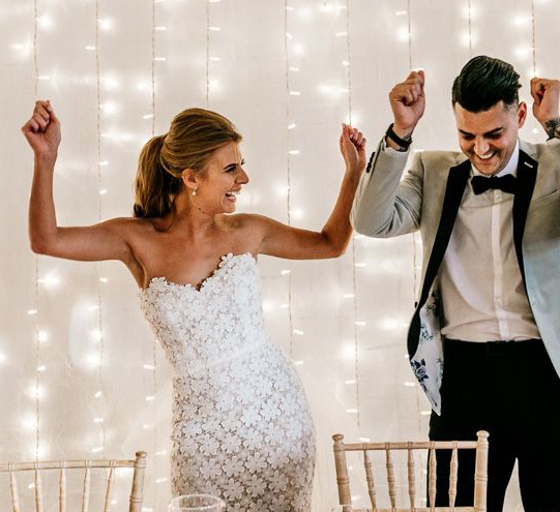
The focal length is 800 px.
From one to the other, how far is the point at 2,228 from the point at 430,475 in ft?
6.34

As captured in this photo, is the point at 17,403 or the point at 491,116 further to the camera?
the point at 17,403

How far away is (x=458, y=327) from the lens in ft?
7.40

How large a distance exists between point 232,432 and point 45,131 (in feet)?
3.20

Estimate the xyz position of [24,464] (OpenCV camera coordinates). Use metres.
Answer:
(-0.61, 0.50, 1.93)

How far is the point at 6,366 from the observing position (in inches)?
122

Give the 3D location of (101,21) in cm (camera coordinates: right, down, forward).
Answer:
(-68, -90, 304)

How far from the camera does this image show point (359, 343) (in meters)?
3.04

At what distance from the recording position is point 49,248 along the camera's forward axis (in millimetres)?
2247

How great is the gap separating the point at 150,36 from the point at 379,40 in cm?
87

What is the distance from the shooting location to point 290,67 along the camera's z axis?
302 cm

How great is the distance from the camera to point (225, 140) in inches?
91.6

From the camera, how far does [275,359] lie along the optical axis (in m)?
2.35

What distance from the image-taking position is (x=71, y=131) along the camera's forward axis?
306 centimetres

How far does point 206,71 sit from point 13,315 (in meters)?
1.19

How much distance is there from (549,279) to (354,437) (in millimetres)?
1142

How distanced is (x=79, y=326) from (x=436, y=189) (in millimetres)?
1523

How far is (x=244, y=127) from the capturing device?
9.96 ft

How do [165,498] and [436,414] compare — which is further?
[165,498]

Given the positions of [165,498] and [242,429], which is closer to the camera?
[242,429]

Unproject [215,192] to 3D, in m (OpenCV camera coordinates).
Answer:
(-0.19, -0.18, 2.32)
